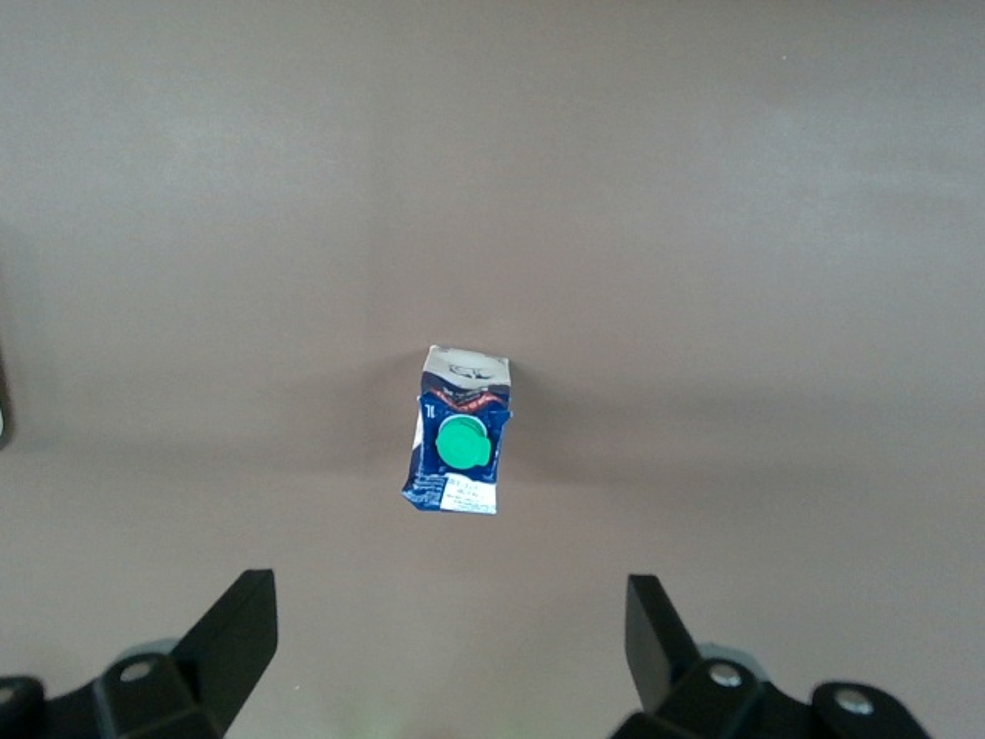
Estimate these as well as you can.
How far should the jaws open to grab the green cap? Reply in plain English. Best guess: 3.5 cm.
